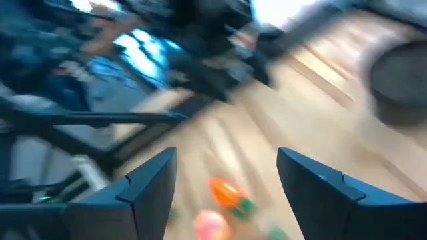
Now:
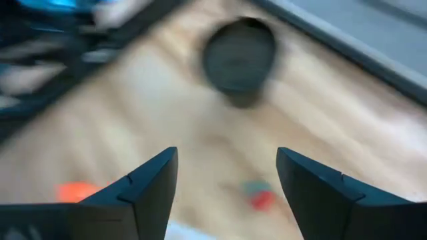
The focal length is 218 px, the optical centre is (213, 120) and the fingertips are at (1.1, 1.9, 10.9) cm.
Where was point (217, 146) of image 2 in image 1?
[369, 161]
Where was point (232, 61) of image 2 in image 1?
[404, 75]
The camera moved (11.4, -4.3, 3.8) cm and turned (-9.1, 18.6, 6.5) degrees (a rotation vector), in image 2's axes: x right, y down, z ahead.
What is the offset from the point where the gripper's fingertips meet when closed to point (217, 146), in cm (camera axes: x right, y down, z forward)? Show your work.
Same point in image 1: (369, 161)
Lens distortion: small
Without the rotation = (369, 161) rotated by (9.1, -18.6, -6.5) degrees = (280, 111)
Shift in x = 280 - 217 = 63 px
Pixels from centre = 280 - 213 = 67 px
Depth = (focal length · move right - pixels from centre · move ahead) / shift = (218 · 11.4 - 67 · 3.8) / 63 = (2485.2 - 254.6) / 63 = 2230.6 / 63 = 35.4 cm
Right of the camera ≈ 0.8 cm
Down from the camera ≈ 4.2 cm
Offset = (right, down, depth) - fingertips = (0.8, 4.2, 35.4) - (1.1, 1.9, 10.9) = (-0.3, 2.3, 24.5) cm
Between the fingers? no
